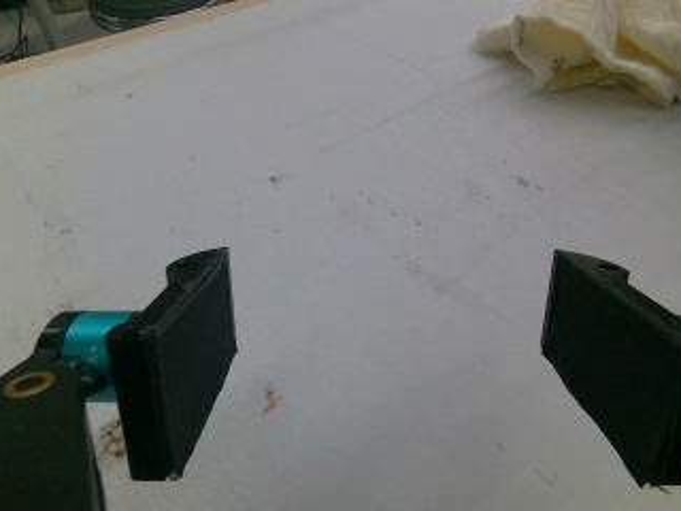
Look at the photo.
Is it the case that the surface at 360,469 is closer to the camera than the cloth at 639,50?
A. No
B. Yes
B. Yes

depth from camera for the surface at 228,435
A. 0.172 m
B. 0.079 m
A. 0.172 m

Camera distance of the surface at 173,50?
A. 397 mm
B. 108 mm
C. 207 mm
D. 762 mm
A. 397 mm

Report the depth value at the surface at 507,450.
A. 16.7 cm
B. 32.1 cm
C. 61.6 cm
A. 16.7 cm

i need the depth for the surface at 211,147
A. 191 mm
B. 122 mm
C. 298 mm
C. 298 mm

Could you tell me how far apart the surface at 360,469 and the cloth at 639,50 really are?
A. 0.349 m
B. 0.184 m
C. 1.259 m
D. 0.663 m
A. 0.349 m

